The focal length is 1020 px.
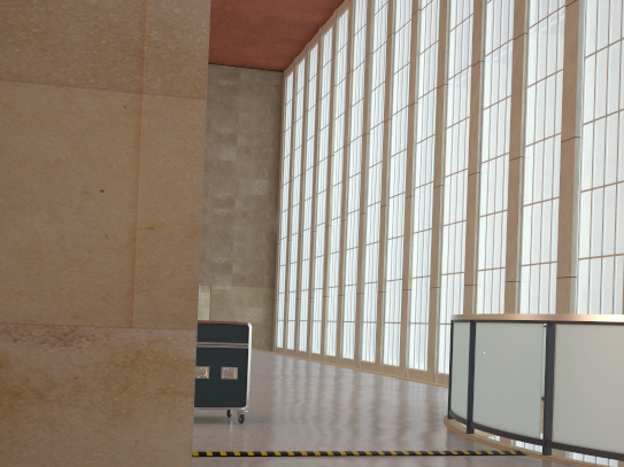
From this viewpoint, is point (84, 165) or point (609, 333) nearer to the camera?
point (84, 165)

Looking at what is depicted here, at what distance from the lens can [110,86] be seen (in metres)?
9.20

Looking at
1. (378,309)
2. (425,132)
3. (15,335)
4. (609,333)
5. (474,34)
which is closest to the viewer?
(15,335)

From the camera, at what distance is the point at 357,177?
152ft

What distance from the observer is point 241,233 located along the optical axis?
210 ft

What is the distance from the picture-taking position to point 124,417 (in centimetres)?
896

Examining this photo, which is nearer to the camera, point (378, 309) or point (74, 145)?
point (74, 145)

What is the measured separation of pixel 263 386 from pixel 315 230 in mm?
29572

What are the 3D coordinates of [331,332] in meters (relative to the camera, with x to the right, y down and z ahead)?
(0.96, 4.82, 49.48)

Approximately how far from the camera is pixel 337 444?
13.0m

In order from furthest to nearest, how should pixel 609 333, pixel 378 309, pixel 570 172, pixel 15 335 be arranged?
pixel 378 309
pixel 570 172
pixel 609 333
pixel 15 335

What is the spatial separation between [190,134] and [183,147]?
0.13 metres

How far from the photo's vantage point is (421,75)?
38.1m

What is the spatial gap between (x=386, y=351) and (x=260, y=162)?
2666cm

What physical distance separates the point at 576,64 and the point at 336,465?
17.0 meters

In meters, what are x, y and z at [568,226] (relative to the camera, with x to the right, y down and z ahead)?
(6.42, -0.18, 25.10)

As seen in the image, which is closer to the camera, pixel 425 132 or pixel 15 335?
pixel 15 335

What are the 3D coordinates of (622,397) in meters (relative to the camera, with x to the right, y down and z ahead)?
(3.48, 1.84, 11.08)

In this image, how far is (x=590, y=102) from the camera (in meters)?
24.7

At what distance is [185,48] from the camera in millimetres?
9331

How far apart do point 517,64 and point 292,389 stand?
11.8 m

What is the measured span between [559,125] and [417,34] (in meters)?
13.1

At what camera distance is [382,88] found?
43.2m
